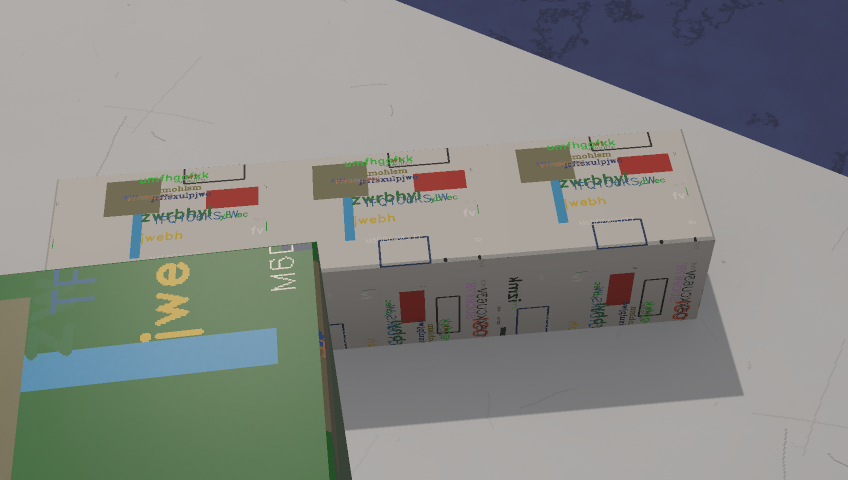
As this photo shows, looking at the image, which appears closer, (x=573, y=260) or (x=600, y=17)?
(x=573, y=260)

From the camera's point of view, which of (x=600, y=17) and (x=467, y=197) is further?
(x=600, y=17)

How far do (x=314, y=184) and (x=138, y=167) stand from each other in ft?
0.304

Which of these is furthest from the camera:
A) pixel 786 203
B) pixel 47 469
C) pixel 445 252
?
pixel 786 203

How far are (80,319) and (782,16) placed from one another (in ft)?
5.997

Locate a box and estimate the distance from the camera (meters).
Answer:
(432, 232), 0.362 meters

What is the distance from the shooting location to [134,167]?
1.438 ft

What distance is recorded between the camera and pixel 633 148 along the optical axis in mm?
382

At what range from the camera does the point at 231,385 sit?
0.184 meters

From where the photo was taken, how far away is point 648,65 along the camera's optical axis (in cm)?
182.3

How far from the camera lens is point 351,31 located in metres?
0.481

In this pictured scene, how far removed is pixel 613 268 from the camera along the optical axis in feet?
1.198

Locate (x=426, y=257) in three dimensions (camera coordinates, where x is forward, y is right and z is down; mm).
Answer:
(357, 1, 5)

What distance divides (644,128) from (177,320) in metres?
0.283

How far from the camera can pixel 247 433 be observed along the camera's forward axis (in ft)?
0.587

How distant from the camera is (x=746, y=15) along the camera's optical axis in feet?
6.192

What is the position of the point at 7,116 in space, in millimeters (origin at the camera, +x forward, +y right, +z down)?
(456, -153, -45)

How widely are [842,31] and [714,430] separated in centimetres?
163.1
